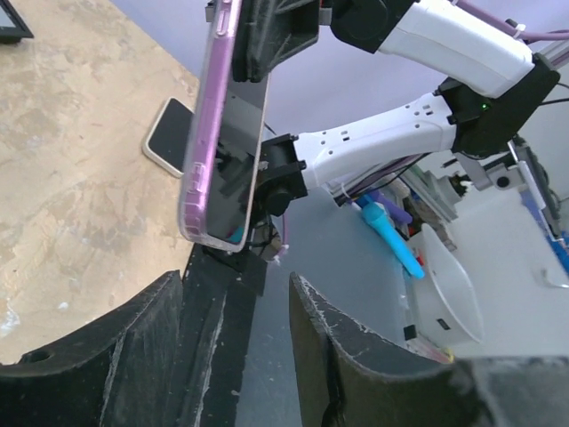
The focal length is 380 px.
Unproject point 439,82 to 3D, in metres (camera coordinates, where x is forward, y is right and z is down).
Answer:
(0.719, 0.281, -0.239)

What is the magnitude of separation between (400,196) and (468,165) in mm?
391

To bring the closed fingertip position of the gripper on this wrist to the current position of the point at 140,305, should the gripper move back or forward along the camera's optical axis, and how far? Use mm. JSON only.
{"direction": "back", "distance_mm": 44}

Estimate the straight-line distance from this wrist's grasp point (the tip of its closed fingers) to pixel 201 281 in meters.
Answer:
0.356

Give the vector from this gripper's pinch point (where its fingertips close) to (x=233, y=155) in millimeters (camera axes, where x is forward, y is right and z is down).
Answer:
(24, -4, -52)

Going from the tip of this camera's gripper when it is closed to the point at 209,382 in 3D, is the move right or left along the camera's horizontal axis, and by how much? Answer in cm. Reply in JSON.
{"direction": "left", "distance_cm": 6.4}

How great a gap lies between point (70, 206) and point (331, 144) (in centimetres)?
32.0

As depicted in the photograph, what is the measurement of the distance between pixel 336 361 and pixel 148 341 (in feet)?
0.170

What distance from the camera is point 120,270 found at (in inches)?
16.19

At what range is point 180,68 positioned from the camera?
0.707 metres

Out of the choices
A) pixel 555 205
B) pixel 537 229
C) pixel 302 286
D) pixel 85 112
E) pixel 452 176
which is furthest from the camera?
pixel 537 229

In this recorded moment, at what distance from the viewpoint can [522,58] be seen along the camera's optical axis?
397mm

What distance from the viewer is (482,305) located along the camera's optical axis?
2.572 metres

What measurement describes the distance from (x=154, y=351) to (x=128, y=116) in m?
0.514

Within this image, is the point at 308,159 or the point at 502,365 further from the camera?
the point at 308,159

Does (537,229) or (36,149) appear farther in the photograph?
(537,229)

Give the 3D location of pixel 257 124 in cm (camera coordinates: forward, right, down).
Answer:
(19.1, -1.4, -4.4)

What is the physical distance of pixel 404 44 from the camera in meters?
0.360

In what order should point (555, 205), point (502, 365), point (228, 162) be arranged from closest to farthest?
point (502, 365) < point (228, 162) < point (555, 205)

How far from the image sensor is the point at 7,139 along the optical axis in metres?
0.386

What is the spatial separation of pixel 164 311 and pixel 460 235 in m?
3.206

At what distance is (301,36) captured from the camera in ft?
0.725

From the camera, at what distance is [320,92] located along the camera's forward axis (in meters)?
0.763

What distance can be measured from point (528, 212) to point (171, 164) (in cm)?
288.2

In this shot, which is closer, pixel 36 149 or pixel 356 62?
pixel 36 149

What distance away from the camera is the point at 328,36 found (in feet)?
2.259

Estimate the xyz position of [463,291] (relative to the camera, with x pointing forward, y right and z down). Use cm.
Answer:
(127.0, 57.4, 25.1)
